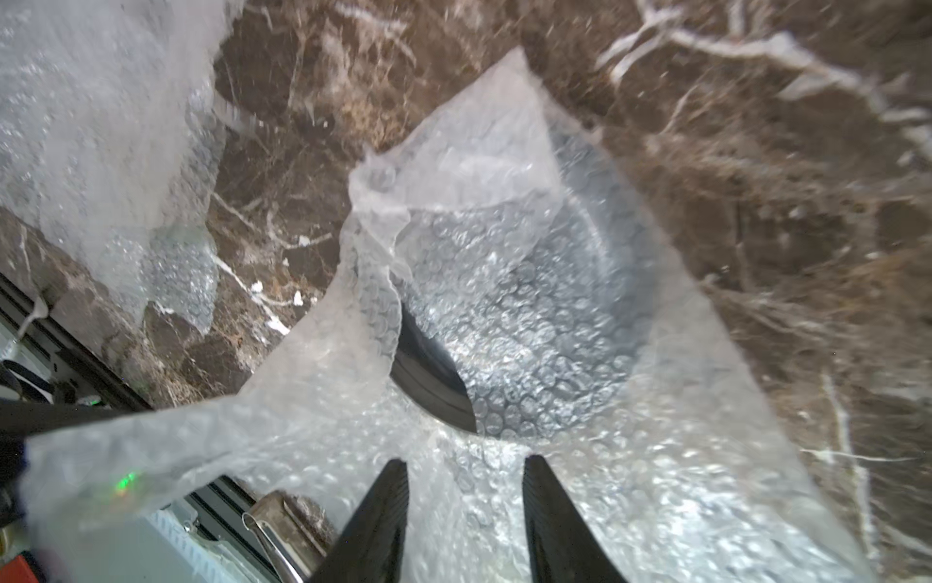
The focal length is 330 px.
<question>How far is the bubble wrap seen at <645, 484> beyond where the jaws currently end, along the gripper axis in cm?</question>
<answer>approximately 4.3 cm</answer>
<question>Please give the horizontal and the vertical move that line up the jaws with the bubble wrap seen at <645, 484>. Report lengths in cm.</question>
<answer>right 8.9 cm, down 6.6 cm</answer>
